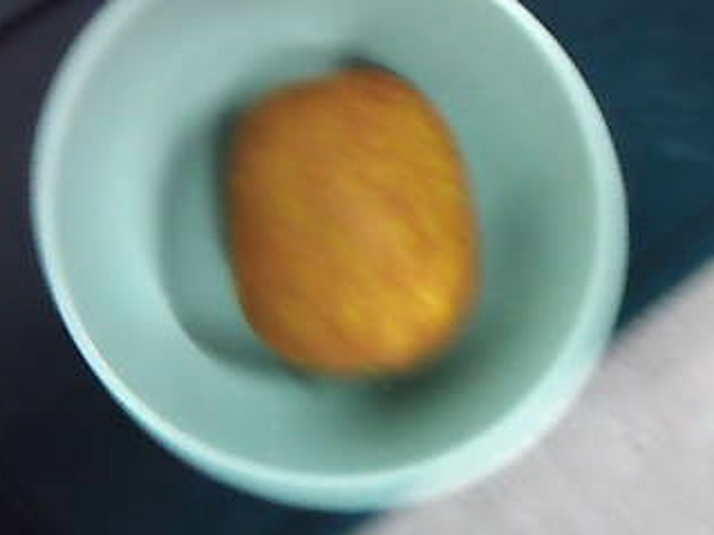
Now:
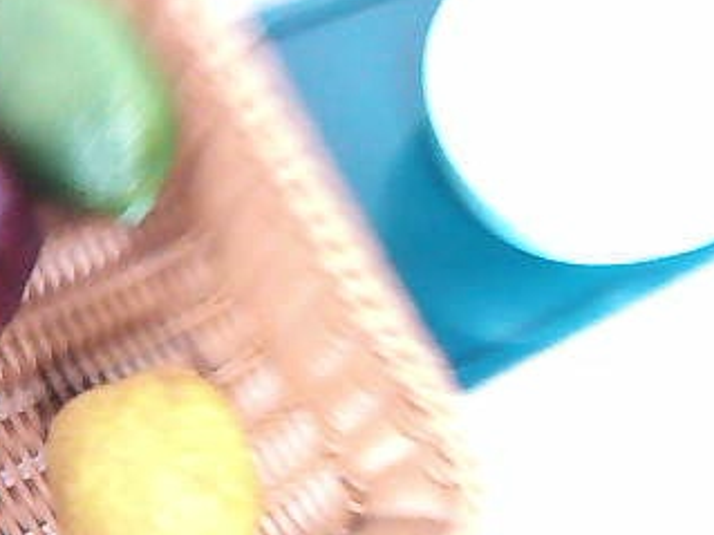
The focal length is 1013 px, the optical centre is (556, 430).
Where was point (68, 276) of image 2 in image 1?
out of view
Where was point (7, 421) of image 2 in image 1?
out of view
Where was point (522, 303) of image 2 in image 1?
hidden
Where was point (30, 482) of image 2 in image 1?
out of view
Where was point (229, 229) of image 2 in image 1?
out of view
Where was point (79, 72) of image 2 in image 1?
out of view
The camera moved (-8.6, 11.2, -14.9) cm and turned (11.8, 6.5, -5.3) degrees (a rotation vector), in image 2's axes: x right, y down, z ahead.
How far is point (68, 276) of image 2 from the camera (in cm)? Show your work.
Match in image 1: out of view, so can't triangulate
Estimated depth: about 35.1 cm
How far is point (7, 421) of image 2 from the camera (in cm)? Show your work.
Match in image 1: out of view, so can't triangulate
Estimated depth: about 33.8 cm
